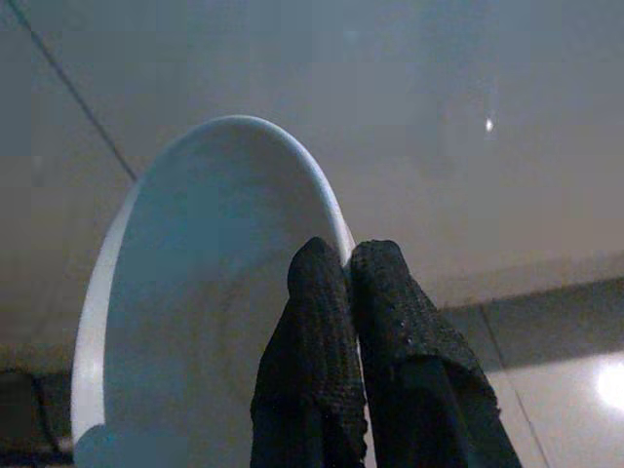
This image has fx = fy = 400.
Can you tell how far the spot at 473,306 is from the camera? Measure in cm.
74.0

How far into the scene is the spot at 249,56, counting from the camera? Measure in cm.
27.0

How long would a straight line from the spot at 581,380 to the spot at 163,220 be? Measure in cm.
73.4

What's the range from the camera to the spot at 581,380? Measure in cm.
65.4

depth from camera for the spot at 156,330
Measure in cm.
19.8

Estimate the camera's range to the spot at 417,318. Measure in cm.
6.6

